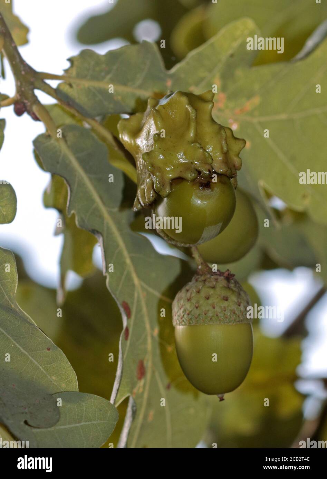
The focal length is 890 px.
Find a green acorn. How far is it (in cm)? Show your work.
Pixel: (213, 332)
Edges: (209, 273), (220, 398)
Apparent size = sqrt((220 - 209)^2 + (398 - 273)^2) = 125 px
True size: about 2.3 cm
Depth = focal length * true size / apparent size = 890 * 2.3 / 125 = 16.4 cm
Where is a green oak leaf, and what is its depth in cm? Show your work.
Pixel: (130, 292)
Edges: (72, 125), (175, 446)
Apparent size = sqrt((175 - 72)^2 + (446 - 125)^2) = 337 px
True size: about 6.7 cm
Depth = focal length * true size / apparent size = 890 * 6.7 / 337 = 17.7 cm
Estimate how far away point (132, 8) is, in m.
0.249
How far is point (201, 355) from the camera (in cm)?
16.3
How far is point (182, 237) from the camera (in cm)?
15.5
